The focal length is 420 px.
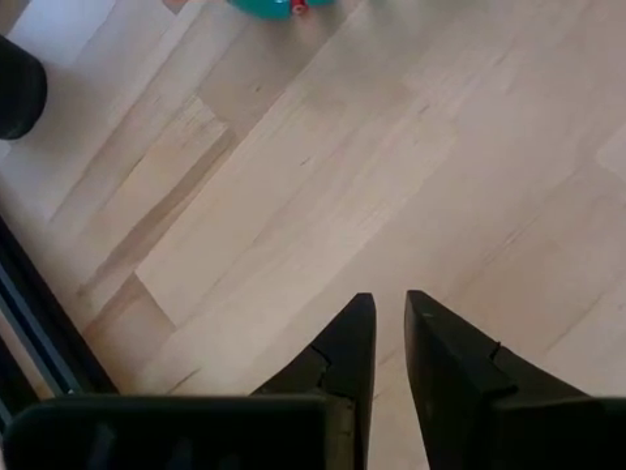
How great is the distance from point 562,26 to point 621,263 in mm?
112

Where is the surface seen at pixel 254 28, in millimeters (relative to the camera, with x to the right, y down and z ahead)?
(-34, -121, 250)

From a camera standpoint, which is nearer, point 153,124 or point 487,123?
point 487,123

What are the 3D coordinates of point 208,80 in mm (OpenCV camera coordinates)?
(-63, -93, 260)

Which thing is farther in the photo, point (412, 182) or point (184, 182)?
point (184, 182)

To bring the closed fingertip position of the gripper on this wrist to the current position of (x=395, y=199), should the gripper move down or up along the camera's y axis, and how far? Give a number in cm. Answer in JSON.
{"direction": "up", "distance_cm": 3.8}

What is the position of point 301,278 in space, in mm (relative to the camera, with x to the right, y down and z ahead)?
(-5, 23, 228)

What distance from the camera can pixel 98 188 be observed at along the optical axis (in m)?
0.286

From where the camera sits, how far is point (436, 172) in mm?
205

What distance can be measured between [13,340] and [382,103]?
0.293 meters

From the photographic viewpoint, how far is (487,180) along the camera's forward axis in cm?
19.6

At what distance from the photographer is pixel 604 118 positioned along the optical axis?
180 millimetres

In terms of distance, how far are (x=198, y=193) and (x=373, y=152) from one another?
10.8 centimetres

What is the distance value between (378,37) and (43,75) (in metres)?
0.242

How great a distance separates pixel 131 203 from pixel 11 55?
128mm

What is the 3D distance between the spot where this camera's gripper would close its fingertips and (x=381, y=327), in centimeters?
10.6

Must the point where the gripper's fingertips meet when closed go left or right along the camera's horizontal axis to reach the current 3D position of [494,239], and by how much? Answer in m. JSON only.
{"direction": "right", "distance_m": 0.068}

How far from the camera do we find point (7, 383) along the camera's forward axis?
290 millimetres

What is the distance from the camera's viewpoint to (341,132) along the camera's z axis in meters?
0.226

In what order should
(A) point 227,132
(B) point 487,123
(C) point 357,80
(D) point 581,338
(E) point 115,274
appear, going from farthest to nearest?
(E) point 115,274, (A) point 227,132, (C) point 357,80, (B) point 487,123, (D) point 581,338

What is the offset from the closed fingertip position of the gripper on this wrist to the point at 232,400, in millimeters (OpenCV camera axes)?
(-24, -6, -73)

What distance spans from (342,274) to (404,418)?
77 millimetres

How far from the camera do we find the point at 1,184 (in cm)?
32.1

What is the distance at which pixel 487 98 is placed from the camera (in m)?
0.199

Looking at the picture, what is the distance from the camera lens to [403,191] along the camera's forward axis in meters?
0.211

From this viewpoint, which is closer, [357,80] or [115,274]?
[357,80]

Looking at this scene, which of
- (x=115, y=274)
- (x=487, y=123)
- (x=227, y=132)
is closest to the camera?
(x=487, y=123)
